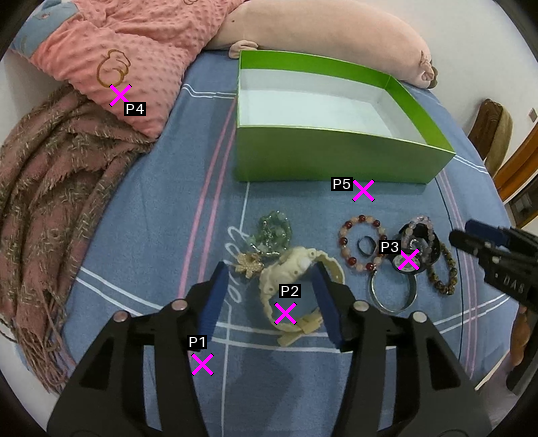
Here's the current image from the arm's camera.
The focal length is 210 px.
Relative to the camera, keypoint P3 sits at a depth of 158 mm.
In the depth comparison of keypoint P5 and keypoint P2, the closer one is keypoint P2.
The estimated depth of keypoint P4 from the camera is 159 mm.
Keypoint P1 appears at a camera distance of 126 mm.
